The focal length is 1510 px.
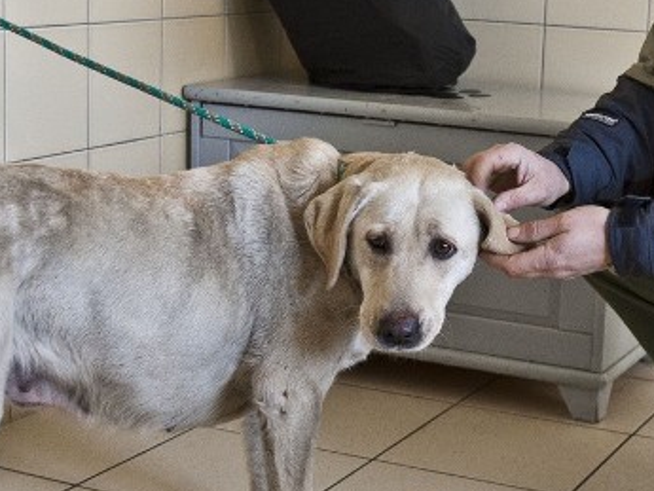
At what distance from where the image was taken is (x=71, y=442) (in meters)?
3.10

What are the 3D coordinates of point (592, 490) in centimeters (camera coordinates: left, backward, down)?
(-51, -287, 47)

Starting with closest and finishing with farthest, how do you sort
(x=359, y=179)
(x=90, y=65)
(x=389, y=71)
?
(x=359, y=179)
(x=90, y=65)
(x=389, y=71)

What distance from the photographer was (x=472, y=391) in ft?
11.4

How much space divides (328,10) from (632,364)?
1.10m

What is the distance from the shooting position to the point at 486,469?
2.98m

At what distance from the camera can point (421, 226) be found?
6.96 ft

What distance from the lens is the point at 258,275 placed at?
2270 millimetres

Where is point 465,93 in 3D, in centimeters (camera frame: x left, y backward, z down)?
(-33, -358, -36)

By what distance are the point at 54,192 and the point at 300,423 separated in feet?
1.68

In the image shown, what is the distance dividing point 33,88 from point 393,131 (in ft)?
2.59

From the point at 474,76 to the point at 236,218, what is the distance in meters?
1.80

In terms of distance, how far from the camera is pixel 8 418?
10.4 feet

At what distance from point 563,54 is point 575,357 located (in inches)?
36.1

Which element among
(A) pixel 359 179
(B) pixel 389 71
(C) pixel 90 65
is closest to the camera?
(A) pixel 359 179

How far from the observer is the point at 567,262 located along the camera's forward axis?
2.17 metres

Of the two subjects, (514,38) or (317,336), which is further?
(514,38)

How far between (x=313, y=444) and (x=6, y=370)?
49 cm

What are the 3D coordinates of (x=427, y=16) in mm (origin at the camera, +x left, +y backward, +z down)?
(-236, -3533, -538)

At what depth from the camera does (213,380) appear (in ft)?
7.52

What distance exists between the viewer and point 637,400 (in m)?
3.43

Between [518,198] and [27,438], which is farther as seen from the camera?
[27,438]

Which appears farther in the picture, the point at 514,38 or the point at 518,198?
the point at 514,38
